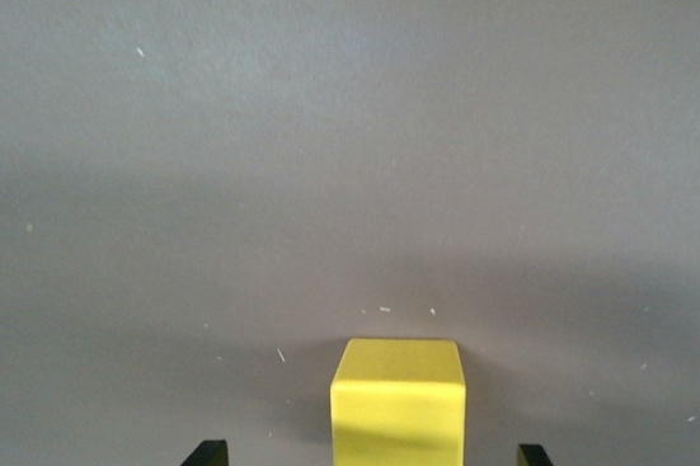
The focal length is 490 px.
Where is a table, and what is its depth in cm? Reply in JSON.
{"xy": [407, 136], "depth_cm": 20.5}
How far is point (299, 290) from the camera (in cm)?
22.2
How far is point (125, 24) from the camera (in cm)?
20.0
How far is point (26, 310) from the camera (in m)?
0.23
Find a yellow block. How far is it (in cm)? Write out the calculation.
Pixel: (395, 419)
Opposite edges: (330, 418), (466, 421)
Size in the image = √((466 − 330)² + (421 − 418)²) = 136 px
Real size ≈ 5.0 cm
Depth = focal length × real size ÷ size in the image = 490 × 5.0 ÷ 136 = 18.0 cm
